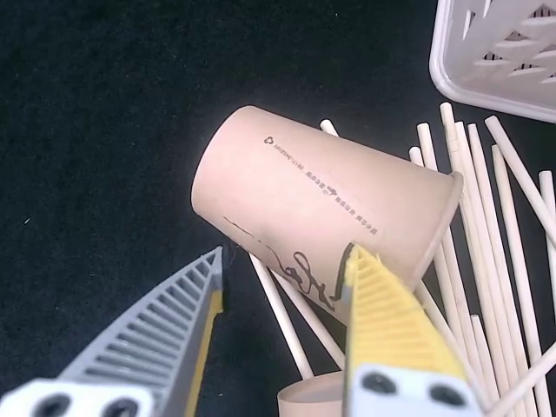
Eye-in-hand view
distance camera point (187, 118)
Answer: 194 millimetres
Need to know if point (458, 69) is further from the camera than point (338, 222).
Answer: yes
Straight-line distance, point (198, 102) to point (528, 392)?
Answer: 211 millimetres
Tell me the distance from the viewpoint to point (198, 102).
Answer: 195 millimetres
